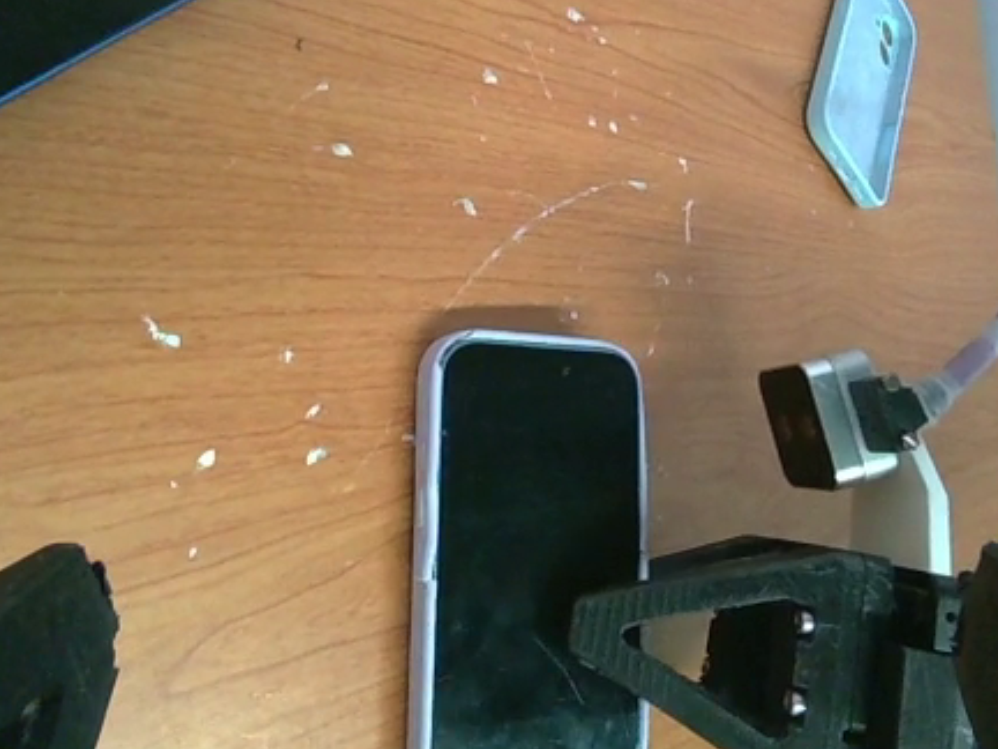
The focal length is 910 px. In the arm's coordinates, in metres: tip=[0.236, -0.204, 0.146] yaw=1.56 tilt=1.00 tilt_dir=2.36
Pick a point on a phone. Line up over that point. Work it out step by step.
Phone: pixel (532, 433)
Going straight down, the gripper lands at: (51, 532)
Gap right in the picture ≈ 0.125 m
Gap up in the picture ≈ 0.023 m
Picture right, in the arm's axes = (cos(yaw), sin(yaw)) = (cos(1.56), sin(1.56)) = (0.011, 1.000)
Picture up, in the arm's axes = (-sin(yaw), cos(yaw)) = (-1.000, 0.011)
Move = gap right × picture right + gap up × picture up = 0.125 × (0.011, 1.000) + 0.023 × (-1.000, 0.011) = (-0.022, 0.125) m
Target = tip + move = (0.236, -0.204) + (-0.022, 0.125) = (0.214, -0.079) m
Distance to move = √((-0.022)² + 0.125²) = 0.127 m
Lined up before moving (within 0.02 m)? 0.127 ≥ 0.02, so no
